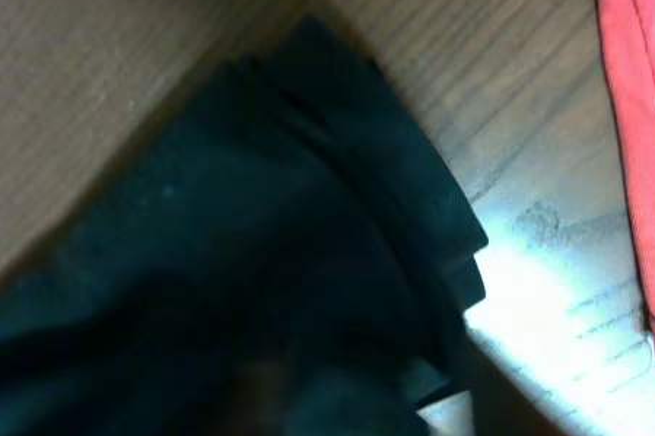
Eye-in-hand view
Operator: Straight-line distance, gripper fingertips to the black fabric at (279, 241)?
A: 4.3 cm
B: 1.4 cm
C: 2.4 cm
D: 7.8 cm
Robot: D
